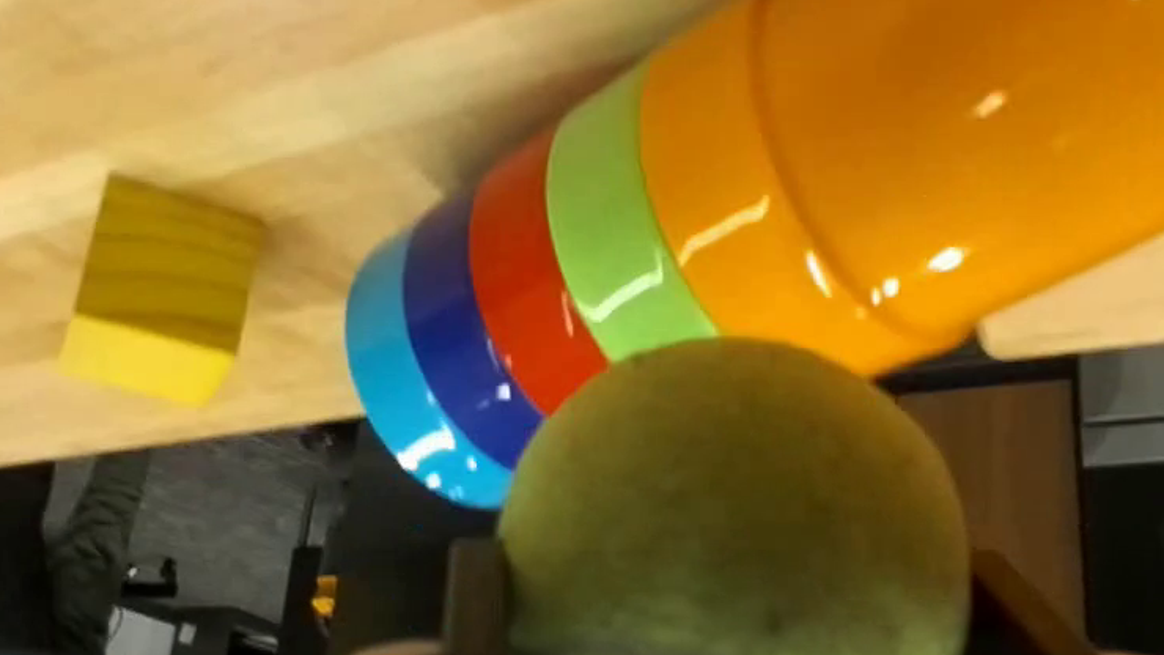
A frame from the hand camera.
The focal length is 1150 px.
(1) how wide would u say the yellow wooden block is
Use centimetres. Just the number.
Solution: 5.0
(2) Which of the yellow wooden block and the yellow-green tennis ball is at the greater distance from the camera?
Solution: yellow wooden block
(3) distance from the yellow-green tennis ball seen at (736, 580) to the yellow wooden block seen at (164, 288)? Use centimetres. Just the number.
Solution: 27.5
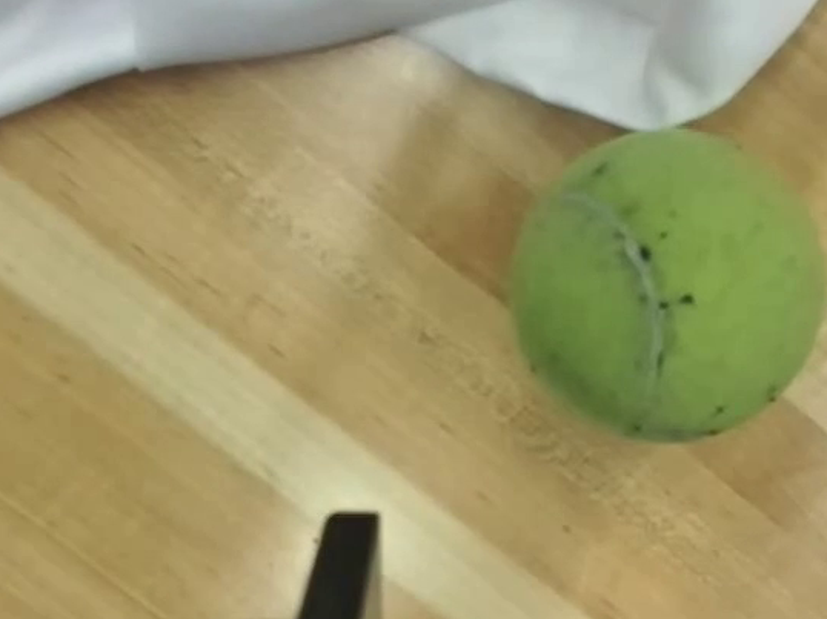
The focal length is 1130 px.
(4) how wide would u say the green tennis ball is
Use centimetres. Just the number.
Solution: 6.0
